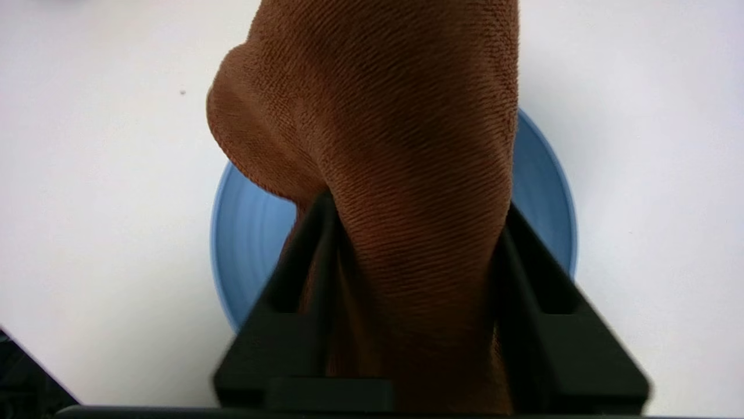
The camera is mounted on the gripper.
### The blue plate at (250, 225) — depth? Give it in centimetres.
Roughly 23 centimetres.

